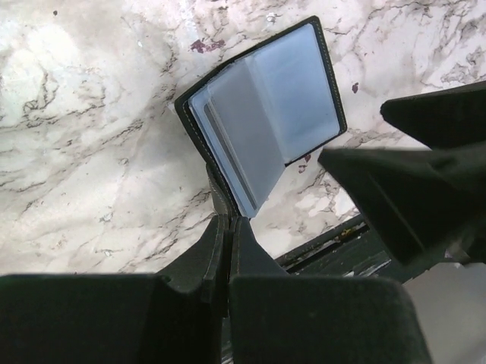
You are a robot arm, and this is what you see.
* **the wallet at column 267, row 106 width (real) (centimetres):** 10.2
* **the wallet at column 267, row 106 range from camera (centimetres):** 23.8
